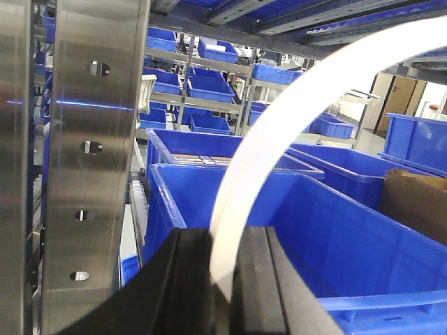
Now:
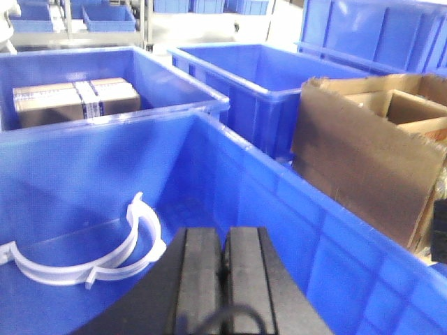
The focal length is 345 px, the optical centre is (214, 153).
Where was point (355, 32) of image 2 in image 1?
[437, 151]
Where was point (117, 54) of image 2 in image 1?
[232, 140]
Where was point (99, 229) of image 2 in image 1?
hidden
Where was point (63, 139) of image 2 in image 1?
[212, 172]
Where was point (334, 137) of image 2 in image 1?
[413, 213]
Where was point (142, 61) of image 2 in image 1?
hidden
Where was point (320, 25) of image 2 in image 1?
[403, 139]
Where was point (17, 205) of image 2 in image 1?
hidden
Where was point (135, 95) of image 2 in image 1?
hidden
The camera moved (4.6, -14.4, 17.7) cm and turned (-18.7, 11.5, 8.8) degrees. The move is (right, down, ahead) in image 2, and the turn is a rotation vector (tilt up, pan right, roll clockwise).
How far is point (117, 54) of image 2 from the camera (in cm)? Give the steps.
Same point in image 1: (232, 140)
Lens distortion: small
Without the rotation = (232, 140) rotated by (18.7, -11.5, -8.8) degrees = (149, 24)
Shift in x = 149 - 117 = 32 px
Pixels from centre = 149 - 214 = -65 px
Depth = (focal length × move right - pixels from centre × move ahead) / shift = (345 × 4.6 - (-65) × 17.7) / 32 = (1587 - (-1150.5)) / 32 = 2737.5 / 32 = 85.5 cm
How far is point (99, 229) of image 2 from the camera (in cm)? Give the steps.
Same point in image 1: hidden, so can't triangulate
Estimated depth ≈ 50.4 cm
